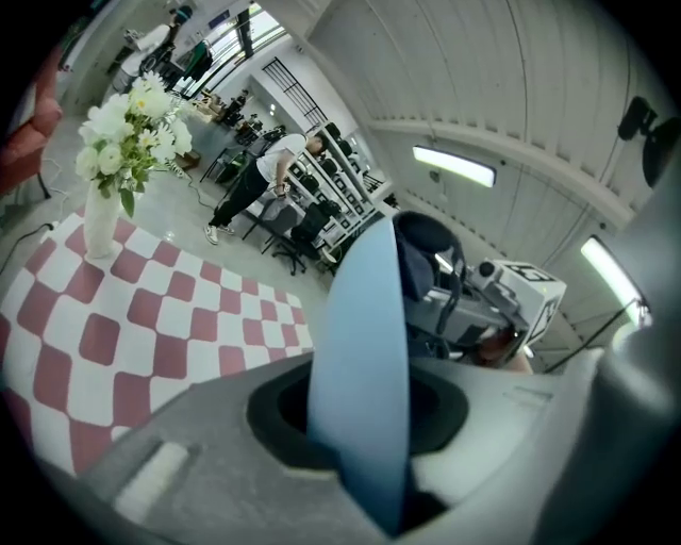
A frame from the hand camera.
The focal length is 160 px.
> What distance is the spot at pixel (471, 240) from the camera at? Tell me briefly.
About 277 centimeters.
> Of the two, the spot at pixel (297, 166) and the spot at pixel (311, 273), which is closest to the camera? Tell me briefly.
the spot at pixel (297, 166)
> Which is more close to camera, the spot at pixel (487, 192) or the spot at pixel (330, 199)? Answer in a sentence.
The spot at pixel (487, 192) is closer to the camera.
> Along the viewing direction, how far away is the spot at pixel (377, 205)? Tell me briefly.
Roughly 365 centimeters from the viewpoint.
